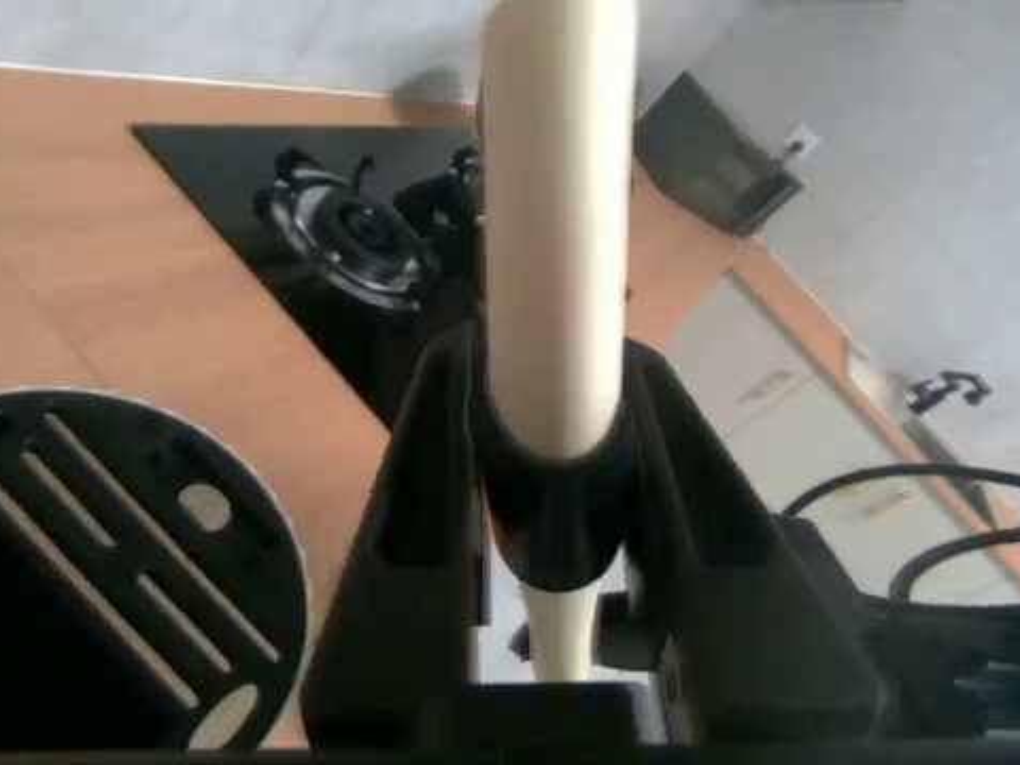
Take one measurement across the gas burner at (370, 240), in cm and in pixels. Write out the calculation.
Real size ≈ 19.1 cm
Opposite edges: (280, 155), (420, 288)
Size in pixels = √((420 - 280)² + (288 - 155)²) = 193 px
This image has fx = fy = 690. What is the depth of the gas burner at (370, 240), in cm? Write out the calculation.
Depth = focal length × real size / size in pixels = 690 × 19.1 / 193 = 68.3 cm
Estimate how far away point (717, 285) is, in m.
1.416
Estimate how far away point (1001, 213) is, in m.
1.401
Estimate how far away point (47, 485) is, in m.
0.212
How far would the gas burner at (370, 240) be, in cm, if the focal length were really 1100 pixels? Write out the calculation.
Depth = focal length × real size / size in pixels = 1100 × 19.1 / 193 = 108.9 cm
